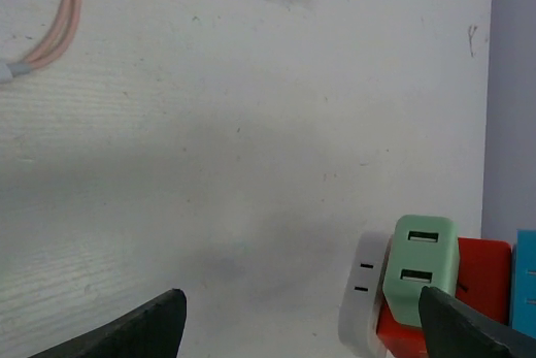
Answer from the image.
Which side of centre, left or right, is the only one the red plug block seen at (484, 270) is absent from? left
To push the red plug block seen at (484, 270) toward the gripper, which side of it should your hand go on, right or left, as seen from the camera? right
